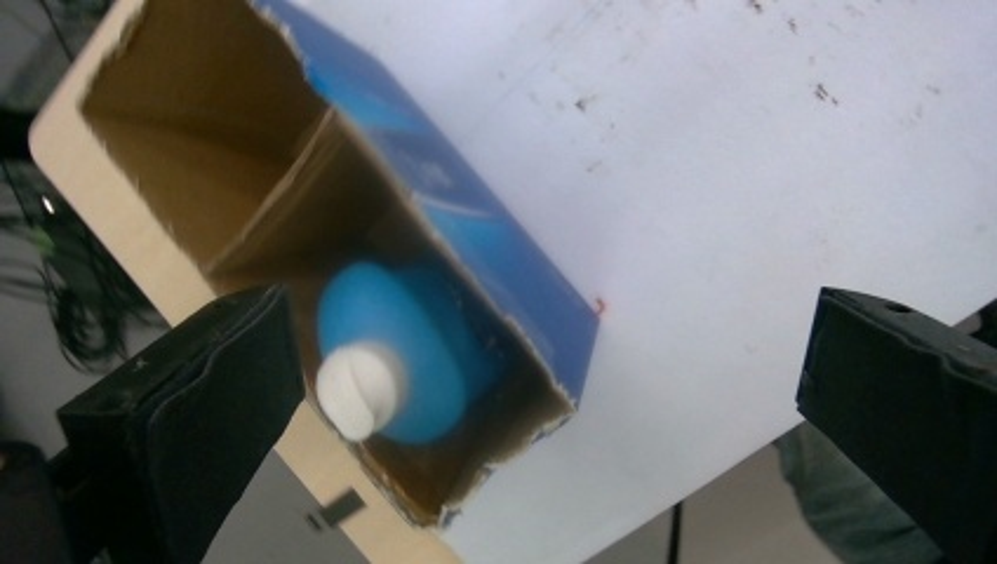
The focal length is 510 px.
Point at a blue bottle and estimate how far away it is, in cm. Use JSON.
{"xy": [410, 344], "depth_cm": 19.9}
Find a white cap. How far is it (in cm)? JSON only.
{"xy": [360, 381], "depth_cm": 17.7}
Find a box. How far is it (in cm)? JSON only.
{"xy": [271, 135], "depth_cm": 34.5}
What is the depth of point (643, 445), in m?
0.36
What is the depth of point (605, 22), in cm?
32.7
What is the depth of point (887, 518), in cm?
43.1
